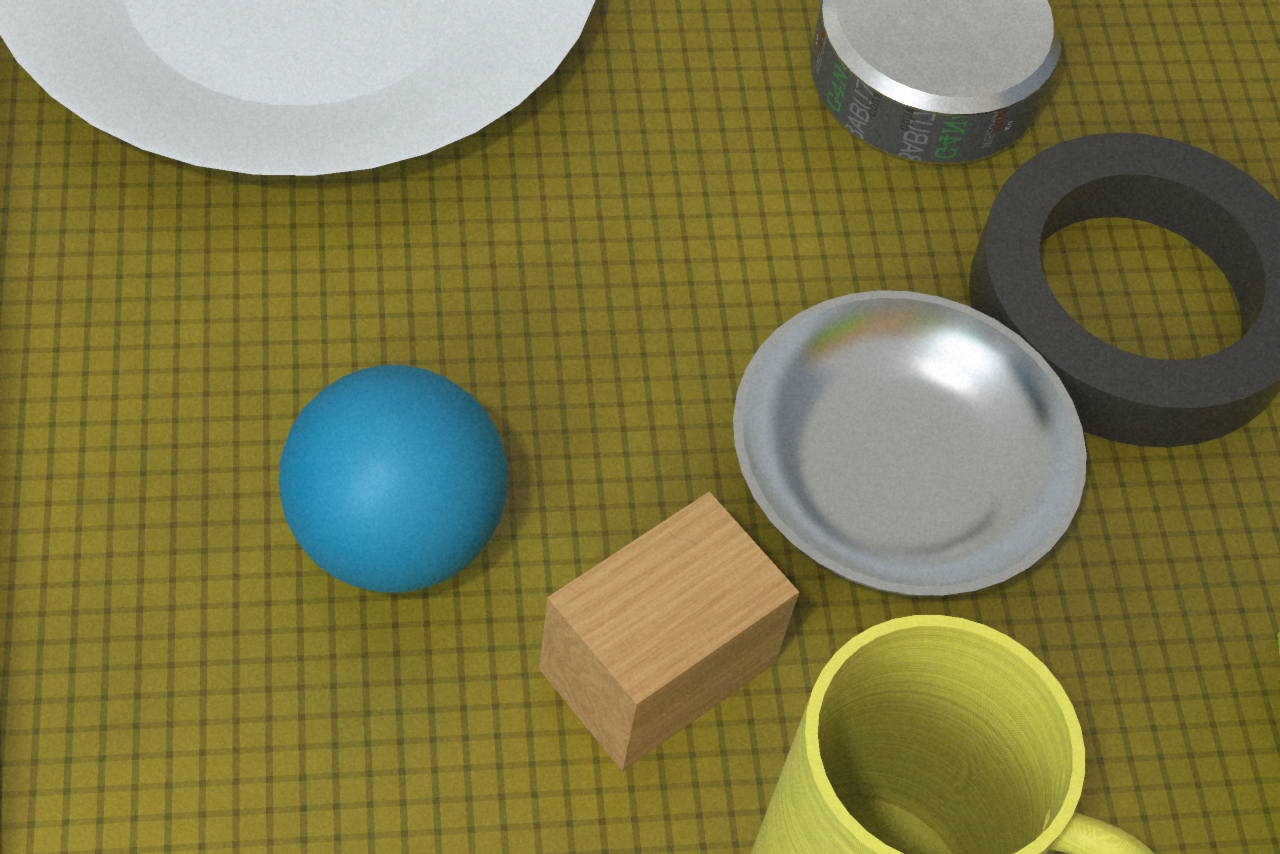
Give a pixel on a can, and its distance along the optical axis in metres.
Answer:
(935, 73), 0.718 metres

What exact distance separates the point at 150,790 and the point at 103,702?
0.102 feet

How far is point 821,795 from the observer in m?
0.490

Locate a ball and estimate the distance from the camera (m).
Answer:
(393,479), 0.584 m

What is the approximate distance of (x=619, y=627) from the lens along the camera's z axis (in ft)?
1.915

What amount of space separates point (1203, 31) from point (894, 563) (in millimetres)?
270

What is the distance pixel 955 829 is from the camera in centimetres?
59.4

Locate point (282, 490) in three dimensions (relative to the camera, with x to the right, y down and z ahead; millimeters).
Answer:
(-103, 18, 605)

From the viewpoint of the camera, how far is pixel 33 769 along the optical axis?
59.6 cm

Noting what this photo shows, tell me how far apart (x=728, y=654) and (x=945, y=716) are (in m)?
0.069

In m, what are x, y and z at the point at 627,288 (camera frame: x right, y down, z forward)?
(-0.004, -0.046, 0.702)

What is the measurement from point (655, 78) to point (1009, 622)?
238 millimetres

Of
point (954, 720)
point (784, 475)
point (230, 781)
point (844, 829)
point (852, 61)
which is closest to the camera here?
point (844, 829)

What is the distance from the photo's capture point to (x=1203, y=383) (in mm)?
673

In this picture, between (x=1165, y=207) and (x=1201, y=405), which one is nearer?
(x=1201, y=405)

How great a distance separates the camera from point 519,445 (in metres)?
0.666

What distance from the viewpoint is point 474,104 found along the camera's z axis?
714 mm

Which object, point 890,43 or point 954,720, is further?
point 890,43

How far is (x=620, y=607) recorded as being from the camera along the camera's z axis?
23.11 inches
